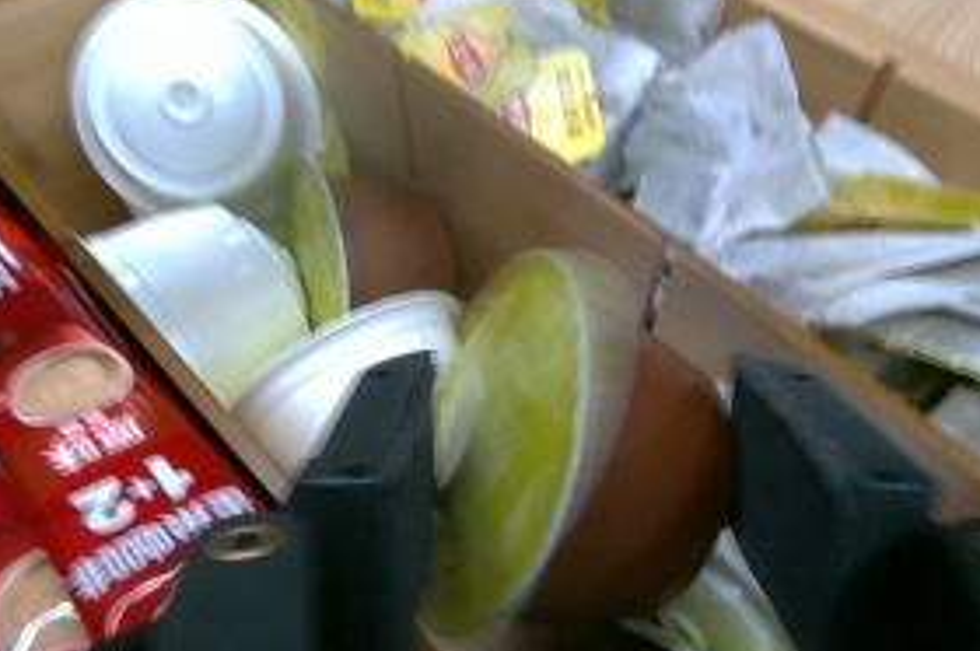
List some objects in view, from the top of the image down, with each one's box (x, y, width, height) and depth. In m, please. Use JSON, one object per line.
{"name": "yellow tea bag packet", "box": [399, 0, 137, 108], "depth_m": 0.173}
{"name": "white paper packet", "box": [623, 21, 207, 231], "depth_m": 0.149}
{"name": "yellow tea bag packet", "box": [500, 46, 106, 118], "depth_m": 0.167}
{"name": "white paper packet", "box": [816, 112, 122, 77], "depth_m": 0.143}
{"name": "white creamer cup", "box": [84, 203, 224, 203], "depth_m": 0.145}
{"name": "white creamer cup", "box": [234, 290, 224, 210], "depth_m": 0.135}

